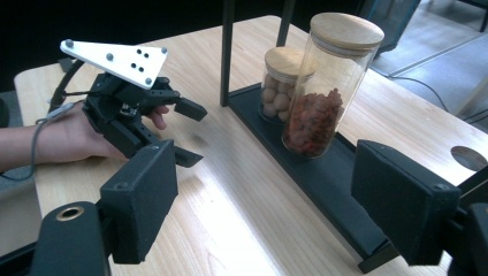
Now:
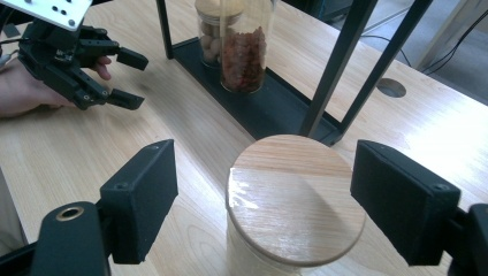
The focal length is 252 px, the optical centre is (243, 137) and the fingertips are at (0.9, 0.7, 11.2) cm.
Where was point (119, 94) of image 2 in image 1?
[178, 152]
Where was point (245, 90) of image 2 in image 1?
[311, 154]
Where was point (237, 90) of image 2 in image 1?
[302, 153]
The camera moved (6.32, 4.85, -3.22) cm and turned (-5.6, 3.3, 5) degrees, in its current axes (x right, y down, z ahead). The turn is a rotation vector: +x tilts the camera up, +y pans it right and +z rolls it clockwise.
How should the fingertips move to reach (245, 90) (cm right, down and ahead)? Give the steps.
In image 1: (311, 154)
Lens distortion: small
Without the rotation = (311, 154) rotated by (5.6, -3.3, -5) degrees = (296, 124)
Parallax in x = 296 - 245 = 51 px
Pixels from centre = 296 - 243 = 53 px
Depth = (focal length * move right - pixels from centre * move ahead) / parallax = (252 * 6.32 - 53 * (-3.22)) / 51 = (1592.64 - (-170.66)) / 51 = 1763.3 / 51 = 34.6 cm
Right of the camera = (x - centre x) * depth / focal length = (245 - 243) * 34.6 / 252 = 0.3 cm
Down from the camera = (y - centre y) * depth / focal length = (90 - 137) * 34.6 / 252 = -6.5 cm
From the fingertips = (right, down, depth) - fingertips = (0.3, -6.5, 34.6) - (0.9, 0.7, 11.2) = (-0.6, -7.2, 23.4) cm
Between the fingers? no
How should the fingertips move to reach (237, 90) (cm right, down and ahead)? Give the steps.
In image 1: (302, 153)
Lens distortion: small
Without the rotation = (302, 153) rotated by (5.6, -3.3, -5) degrees = (287, 124)
Parallax in x = 287 - 237 = 50 px
Pixels from centre = 287 - 243 = 44 px
Depth = (focal length * move right - pixels from centre * move ahead) / parallax = (252 * 6.32 - 44 * (-3.22)) / 50 = (1592.64 - (-141.68)) / 50 = 1734.32 / 50 = 34.7 cm
Right of the camera = (x - centre x) * depth / focal length = (237 - 243) * 34.7 / 252 = -0.8 cm
Down from the camera = (y - centre y) * depth / focal length = (90 - 137) * 34.7 / 252 = -6.5 cm
From the fingertips = (right, down, depth) - fingertips = (-0.8, -6.5, 34.7) - (0.9, 0.7, 11.2) = (-1.7, -7.2, 23.5) cm
Between the fingers? no
